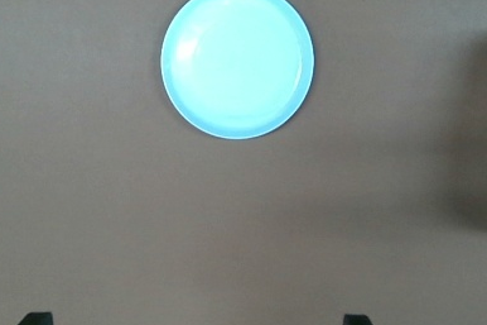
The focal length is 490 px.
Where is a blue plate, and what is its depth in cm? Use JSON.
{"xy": [237, 62], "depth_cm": 60.1}
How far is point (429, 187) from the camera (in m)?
0.628
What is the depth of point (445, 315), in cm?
65.3
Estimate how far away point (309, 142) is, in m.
0.622
